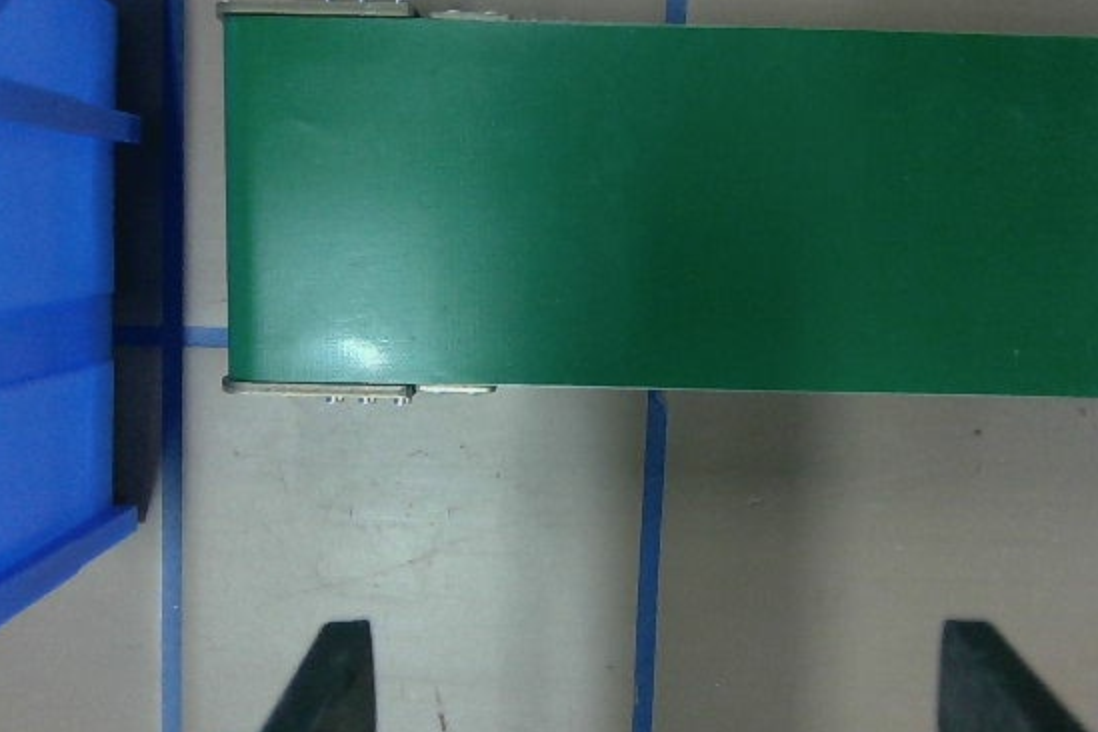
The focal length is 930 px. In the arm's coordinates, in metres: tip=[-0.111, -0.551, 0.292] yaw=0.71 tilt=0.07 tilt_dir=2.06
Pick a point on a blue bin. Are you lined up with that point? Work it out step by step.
Blue bin: at (35, 127)
Going straight down, the gripper lands at: (614, 397)
Gap right in the image ≈ -0.232 m
Gap up in the image ≈ 0.126 m
Image right, in the arm's axes = (cos(yaw), sin(yaw)) = (cos(0.71), sin(0.71)) = (0.758, 0.652)
Image up, in the arm's axes = (-sin(yaw), cos(yaw)) = (-0.652, 0.758)
Move = gap right * image right + gap up * image up = -0.232 * (0.758, 0.652) + 0.126 * (-0.652, 0.758) = (-0.258, -0.056) m
Target = tip + move = (-0.111, -0.551) + (-0.258, -0.056) = (-0.369, -0.607) m
Distance to move = sqrt((-0.258)^2 + (-0.056)^2) = 0.264 m
Lined up (within 0.02 m)? 0.264 >= 0.02, so no
